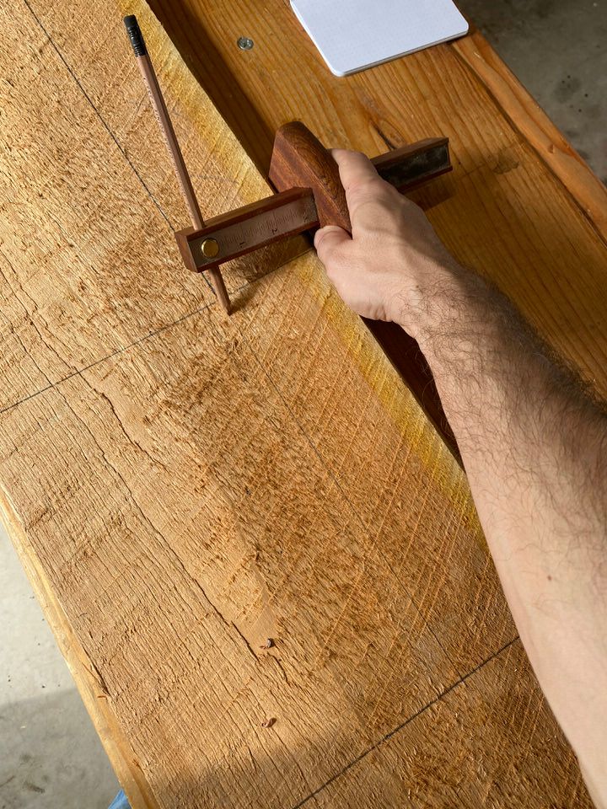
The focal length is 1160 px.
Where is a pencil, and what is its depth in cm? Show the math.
Position in the image: (172, 143)
Opposite edges: (129, 14), (228, 313)
Apparent size = √((228 - 129)² + (313 - 14)²) = 315 px
Actual size ≈ 17.5 cm
Depth = focal length · actual size / apparent size = 1160 · 17.5 / 315 = 64.4 cm
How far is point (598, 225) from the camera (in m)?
0.768
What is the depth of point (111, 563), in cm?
62.6
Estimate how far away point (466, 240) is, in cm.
76.3
